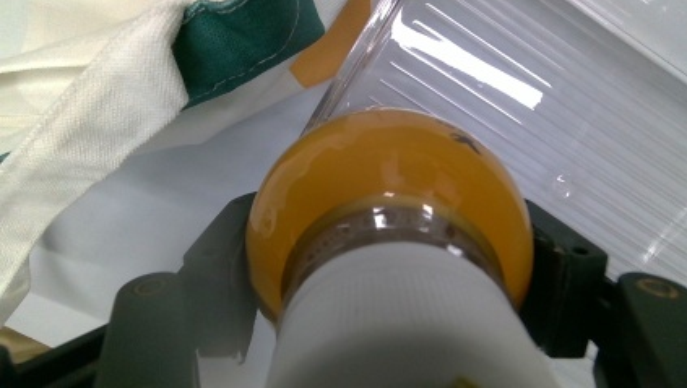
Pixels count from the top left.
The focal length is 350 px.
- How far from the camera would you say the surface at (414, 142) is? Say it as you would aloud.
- three inches
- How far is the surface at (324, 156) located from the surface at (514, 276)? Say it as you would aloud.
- two inches
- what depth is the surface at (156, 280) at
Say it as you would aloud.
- three inches
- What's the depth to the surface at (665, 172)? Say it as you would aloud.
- eight inches
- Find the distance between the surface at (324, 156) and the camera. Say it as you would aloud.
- three inches
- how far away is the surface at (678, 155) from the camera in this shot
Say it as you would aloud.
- seven inches
